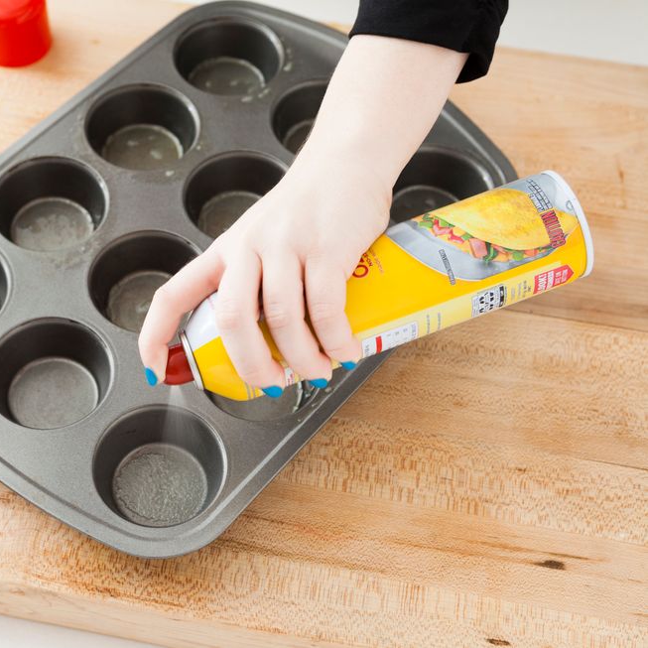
how wide is the cooking spray can near (427, 275), more than 70 mm?
Answer: No.
need width of the muffin cup cavity near (159, 466)
[millimeters]
Answer: 70
Give me a length estimate for the cooking spray can near (427, 275). [millimeters]
Answer: 208
